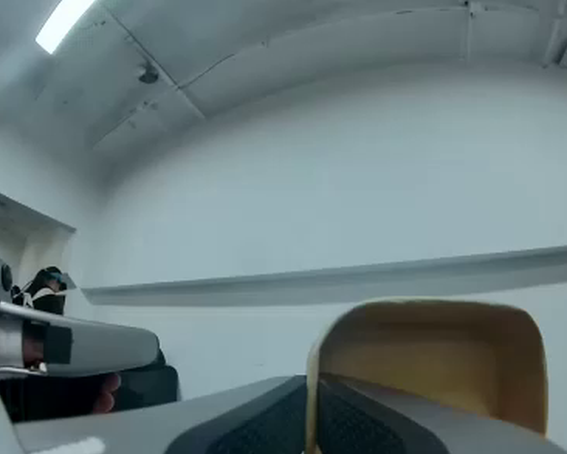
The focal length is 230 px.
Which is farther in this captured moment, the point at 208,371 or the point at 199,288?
the point at 199,288

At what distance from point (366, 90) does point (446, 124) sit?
0.68m

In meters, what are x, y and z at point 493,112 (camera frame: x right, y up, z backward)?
(1.334, 0.828, -1.144)

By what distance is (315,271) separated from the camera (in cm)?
123.7

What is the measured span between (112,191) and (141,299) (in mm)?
1672

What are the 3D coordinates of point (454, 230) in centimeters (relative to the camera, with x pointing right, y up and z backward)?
(83.4, 1.0, -97.5)

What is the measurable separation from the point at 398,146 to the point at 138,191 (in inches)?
98.03

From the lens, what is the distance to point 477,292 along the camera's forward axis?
0.93 meters

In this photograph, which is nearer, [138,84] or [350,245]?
[350,245]

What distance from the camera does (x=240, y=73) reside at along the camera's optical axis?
190.7 centimetres

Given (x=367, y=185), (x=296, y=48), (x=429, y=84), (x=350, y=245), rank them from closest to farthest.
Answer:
(x=350, y=245), (x=367, y=185), (x=429, y=84), (x=296, y=48)

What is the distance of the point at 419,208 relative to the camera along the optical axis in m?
1.10

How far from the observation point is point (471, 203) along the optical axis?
3.241 ft

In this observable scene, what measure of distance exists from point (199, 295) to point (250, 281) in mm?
461

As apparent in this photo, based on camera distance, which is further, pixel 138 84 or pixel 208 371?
pixel 138 84

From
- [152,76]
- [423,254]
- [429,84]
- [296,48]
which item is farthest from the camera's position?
[152,76]

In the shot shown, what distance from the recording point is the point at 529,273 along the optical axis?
837 mm

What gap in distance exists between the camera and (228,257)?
1.47 meters

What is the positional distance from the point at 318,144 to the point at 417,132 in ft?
2.12

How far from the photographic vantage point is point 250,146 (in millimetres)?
1856

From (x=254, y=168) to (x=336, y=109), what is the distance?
0.74 metres

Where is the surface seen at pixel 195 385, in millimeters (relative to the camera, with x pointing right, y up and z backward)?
(-634, -1049, -1354)

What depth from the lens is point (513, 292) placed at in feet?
2.76
